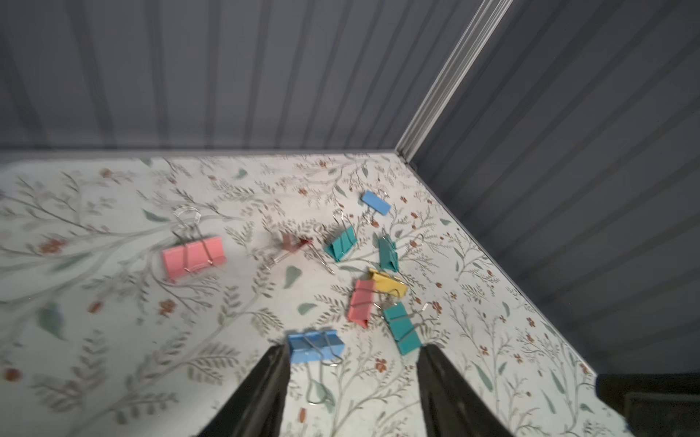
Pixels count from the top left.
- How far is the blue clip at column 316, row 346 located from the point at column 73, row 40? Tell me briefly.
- Somewhere around 36.0 cm.
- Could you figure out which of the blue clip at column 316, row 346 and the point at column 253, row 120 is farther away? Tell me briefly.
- My answer is the point at column 253, row 120.
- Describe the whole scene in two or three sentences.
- A pale surface printed with leafy branches and small flowers holds several binder clips in pink, red, teal, blue and yellow, along with a small blue block-like item. Grey ridged panels rise behind and to the right of it. Two dark gripper fingers reach in from the bottom, and another dark object pokes in at the lower right.
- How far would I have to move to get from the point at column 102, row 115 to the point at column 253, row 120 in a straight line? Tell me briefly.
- Roughly 17.5 cm.
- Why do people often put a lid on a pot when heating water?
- A lid traps heat, so the water boils sooner and less energy is used.
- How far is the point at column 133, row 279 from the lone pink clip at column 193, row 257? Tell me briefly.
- Somewhere around 4.8 cm.
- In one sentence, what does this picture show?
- Colorful binder clips are scattered across a white surface with a leafy, floral pattern, with dark gripper fingers at the bottom edge.
